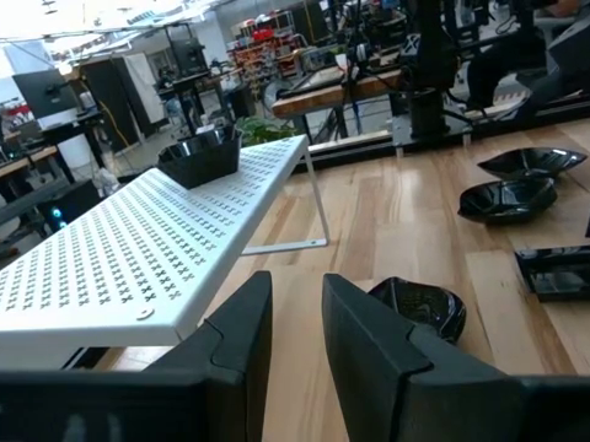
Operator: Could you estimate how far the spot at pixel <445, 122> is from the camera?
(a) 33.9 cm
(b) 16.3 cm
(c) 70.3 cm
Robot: (c)
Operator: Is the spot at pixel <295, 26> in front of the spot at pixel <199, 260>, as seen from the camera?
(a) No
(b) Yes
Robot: (a)
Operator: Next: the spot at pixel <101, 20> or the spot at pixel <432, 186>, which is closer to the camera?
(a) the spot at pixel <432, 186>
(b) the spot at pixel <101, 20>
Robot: (a)
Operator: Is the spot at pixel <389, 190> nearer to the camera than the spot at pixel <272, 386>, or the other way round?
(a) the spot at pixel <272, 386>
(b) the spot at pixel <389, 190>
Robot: (a)
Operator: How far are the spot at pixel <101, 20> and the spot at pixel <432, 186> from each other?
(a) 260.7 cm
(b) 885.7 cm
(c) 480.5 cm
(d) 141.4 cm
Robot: (c)
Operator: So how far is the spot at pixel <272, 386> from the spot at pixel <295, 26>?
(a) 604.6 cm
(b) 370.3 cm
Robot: (b)
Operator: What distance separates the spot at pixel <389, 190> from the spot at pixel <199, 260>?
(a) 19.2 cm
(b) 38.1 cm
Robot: (b)
